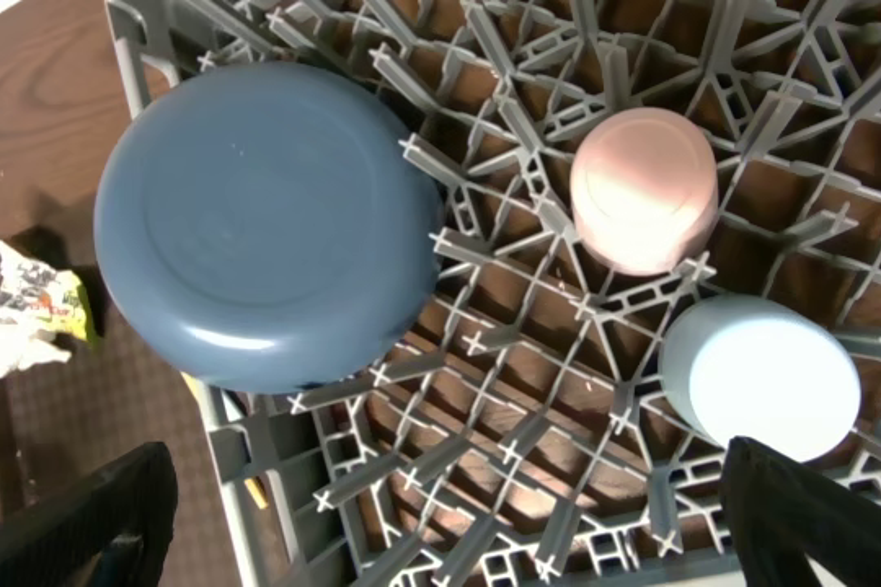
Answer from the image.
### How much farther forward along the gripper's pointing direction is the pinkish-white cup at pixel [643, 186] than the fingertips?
14.1 cm.

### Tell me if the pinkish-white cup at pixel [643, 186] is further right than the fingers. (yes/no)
Yes.

